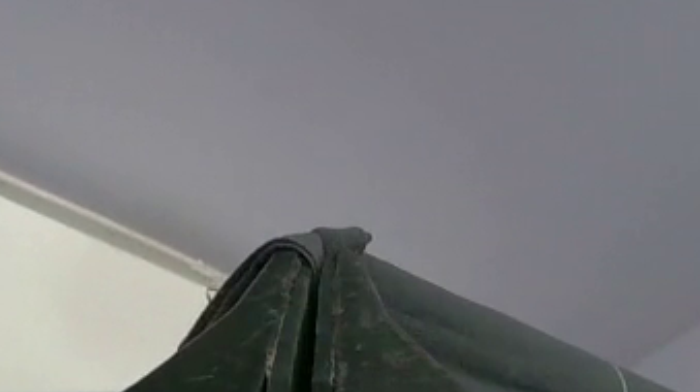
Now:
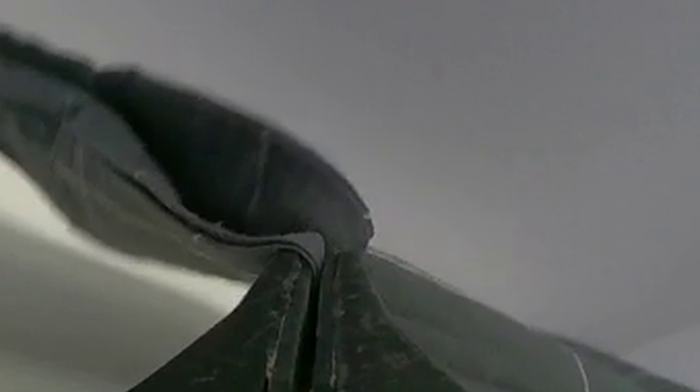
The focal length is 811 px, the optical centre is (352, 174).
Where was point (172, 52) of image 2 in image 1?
[132, 120]
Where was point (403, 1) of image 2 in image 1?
[314, 62]
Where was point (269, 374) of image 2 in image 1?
on the gripper
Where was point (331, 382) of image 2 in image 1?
on the gripper
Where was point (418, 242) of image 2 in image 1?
hidden
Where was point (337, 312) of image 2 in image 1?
on the gripper
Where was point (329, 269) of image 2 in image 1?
on the gripper
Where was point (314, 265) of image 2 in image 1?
on the gripper
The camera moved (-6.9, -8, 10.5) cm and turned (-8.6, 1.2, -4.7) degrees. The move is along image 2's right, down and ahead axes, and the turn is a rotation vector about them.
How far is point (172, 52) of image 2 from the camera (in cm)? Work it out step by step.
In image 1: (132, 120)
Lens distortion: small
Without the rotation = (132, 120) rotated by (8.6, -1.2, 4.7) degrees = (119, -24)
Shift in y = -24 − 52 = -76 px
Pixels from centre = -24 − 174 = -198 px
Depth = (focal length × move down − pixels from centre × move ahead) ÷ shift = (811 × (-8) − (-198) × 10.5) ÷ (-76) = (-6488 − (-2079)) ÷ (-76) = -4409 ÷ (-76) = 58.0 cm
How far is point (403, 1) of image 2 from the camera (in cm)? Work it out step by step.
In image 1: (314, 62)
Lens distortion: small
Without the rotation = (314, 62) rotated by (8.6, -1.2, 4.7) degrees = (310, -69)
Shift in x = 310 − 403 = -93 px
Pixels from centre = 310 − 352 = -42 px
Depth = (focal length × move right − pixels from centre × move ahead) ÷ shift = (811 × (-6.9) − (-42) × 10.5) ÷ (-93) = (-5595.9 − (-441)) ÷ (-93) = -5154.9 ÷ (-93) = 55.4 cm
